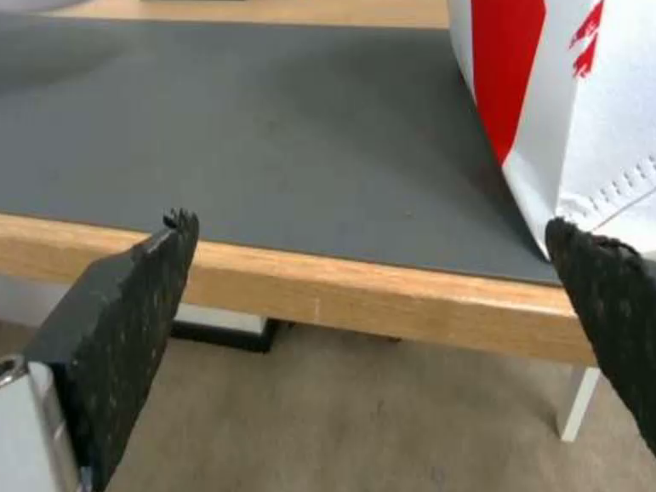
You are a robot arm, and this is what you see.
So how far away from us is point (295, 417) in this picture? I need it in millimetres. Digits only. 1101
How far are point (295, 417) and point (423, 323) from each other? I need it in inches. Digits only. 36.6
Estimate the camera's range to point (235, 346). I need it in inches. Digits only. 49.5
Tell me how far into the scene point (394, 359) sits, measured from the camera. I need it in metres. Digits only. 1.212
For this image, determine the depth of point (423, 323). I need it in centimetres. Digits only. 23.5
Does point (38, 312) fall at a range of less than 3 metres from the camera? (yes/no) Yes.
